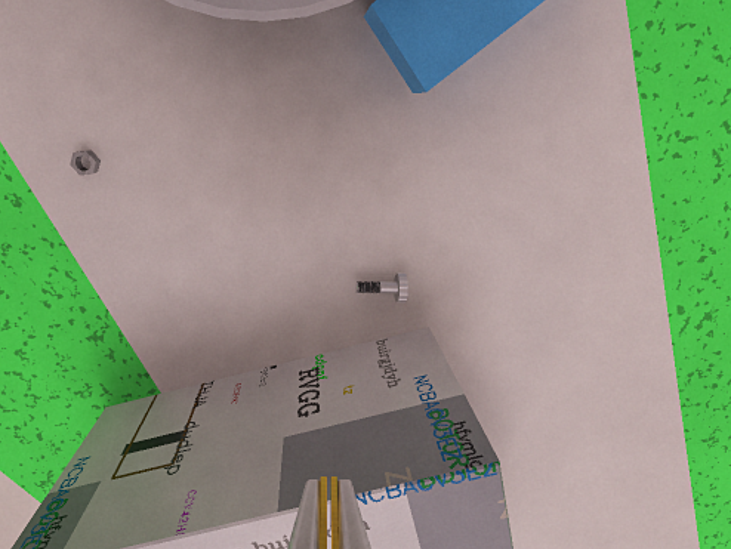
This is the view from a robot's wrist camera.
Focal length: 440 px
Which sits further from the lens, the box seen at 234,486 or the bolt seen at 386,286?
The bolt
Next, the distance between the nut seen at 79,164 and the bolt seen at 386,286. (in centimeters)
15 centimeters
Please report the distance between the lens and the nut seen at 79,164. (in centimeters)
18 centimeters
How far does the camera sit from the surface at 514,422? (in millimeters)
261 millimeters
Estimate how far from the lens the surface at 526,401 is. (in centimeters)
26 centimeters
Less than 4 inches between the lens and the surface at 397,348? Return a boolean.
False
